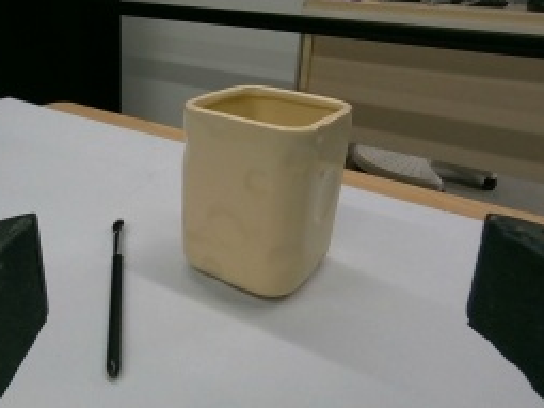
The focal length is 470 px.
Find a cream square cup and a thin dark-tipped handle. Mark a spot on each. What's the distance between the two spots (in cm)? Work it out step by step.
Cream square cup: at (267, 133), depth: about 23.1 cm
Thin dark-tipped handle: at (114, 351), depth: about 23.3 cm
Gap in the image plane: about 13.4 cm
Depth gap = 23.3 - 23.1 = 0.2 cm
Total distance = sqrt(gap in the image plane^2 + depth gap^2) = sqrt(13.4^2 + 0.2^2) = 13.4 cm
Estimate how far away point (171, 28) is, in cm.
168.0
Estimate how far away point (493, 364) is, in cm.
23.9
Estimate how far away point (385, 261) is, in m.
0.33
